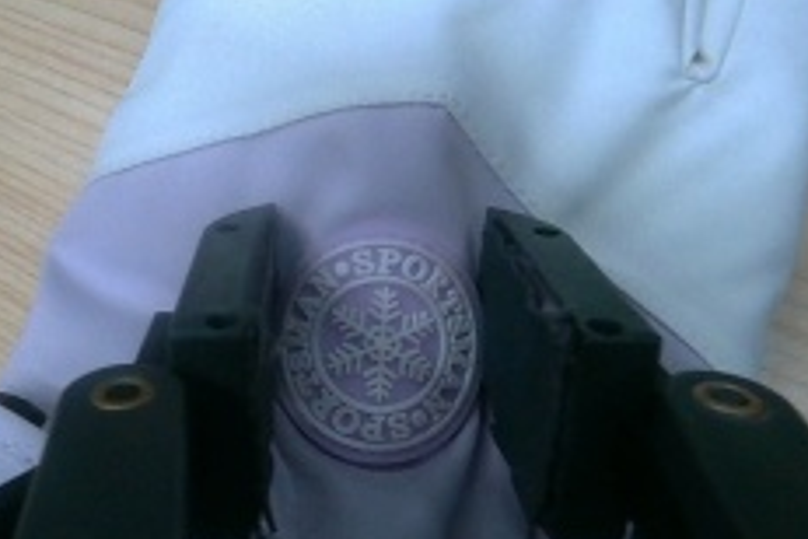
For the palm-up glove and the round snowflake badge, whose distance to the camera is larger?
The palm-up glove.
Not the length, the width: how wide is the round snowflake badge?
0.022 m.
